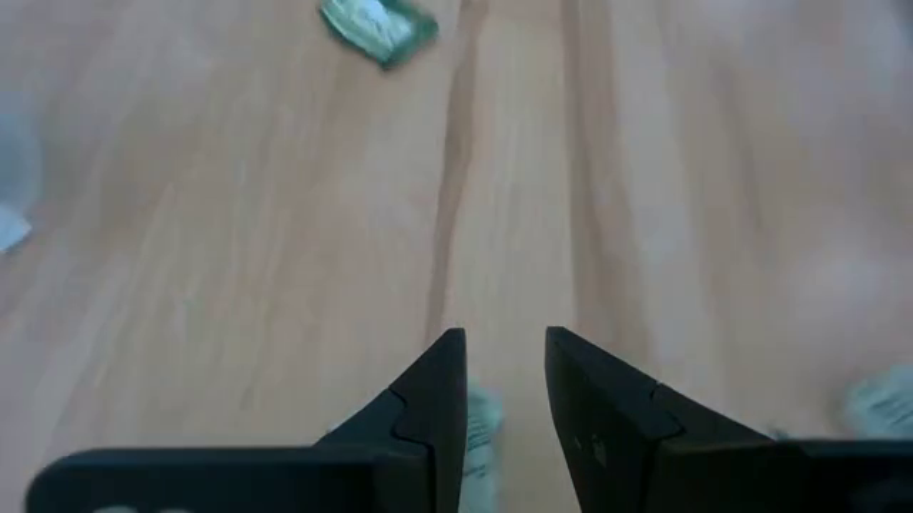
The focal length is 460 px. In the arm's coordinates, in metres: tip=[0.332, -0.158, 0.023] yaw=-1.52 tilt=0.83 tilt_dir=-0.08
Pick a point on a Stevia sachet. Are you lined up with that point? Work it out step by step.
Stevia sachet: pixel (481, 426)
Where the gripper would land if it went straight down: (480, 373)
Gap right in the image ≈ -0.001 m
Gap up in the image ≈ -0.015 m
Image right, in the arm's axes = (cos(yaw), sin(yaw)) = (cos(-1.52), sin(-1.52)) = (0.051, -0.999)
Image up, in the arm's axes = (-sin(yaw), cos(yaw)) = (0.999, 0.051)
Move = gap right × image right + gap up × image up = -0.001 × (0.051, -0.999) + (-0.015) × (0.999, 0.051) = (-0.015, 0.000) m
New position = tip + move = (0.332, -0.158) + (-0.015, 0.000) = (0.317, -0.158) m
Distance to move = √((-0.015)² + 0.000²) = 0.015 m
Lined up (within 0.02 m)? 0.015 < 0.02, so yes
